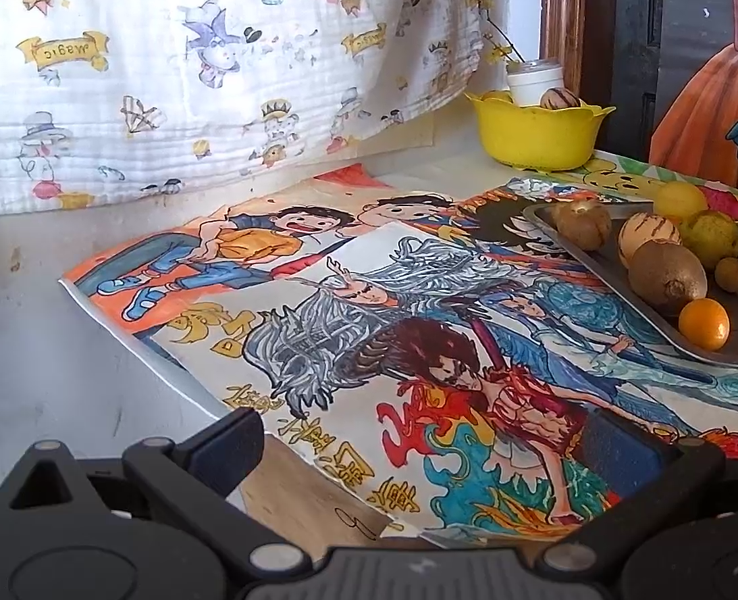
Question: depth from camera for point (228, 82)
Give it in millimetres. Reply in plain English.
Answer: 375 mm, roughly.

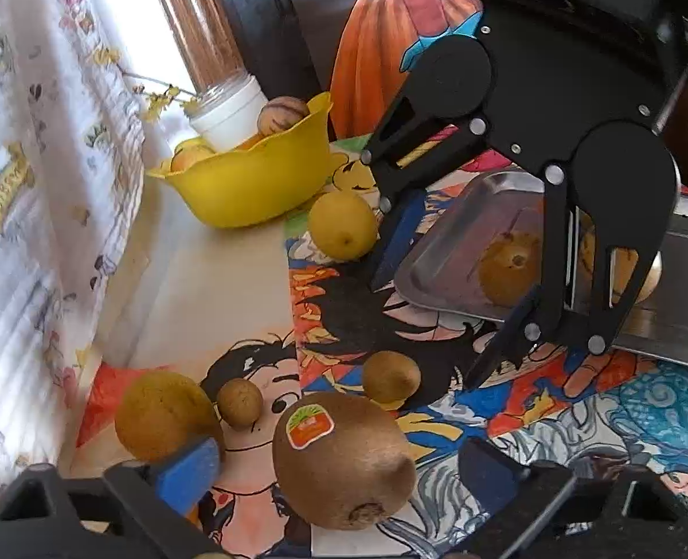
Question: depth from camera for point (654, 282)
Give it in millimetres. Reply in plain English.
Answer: 194 mm, roughly.

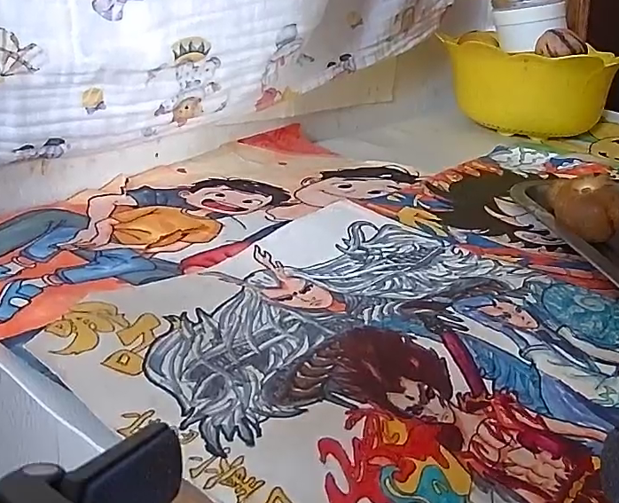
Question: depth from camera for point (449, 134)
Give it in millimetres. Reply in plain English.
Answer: 678 mm, roughly.

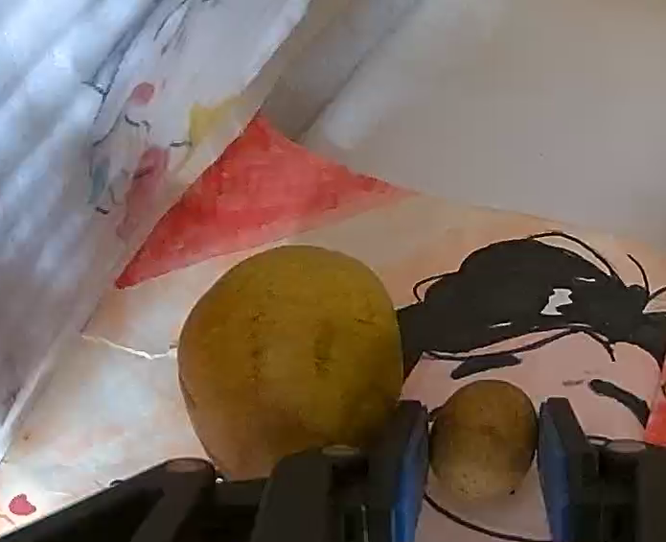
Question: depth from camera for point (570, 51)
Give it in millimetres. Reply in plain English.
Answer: 266 mm, roughly.

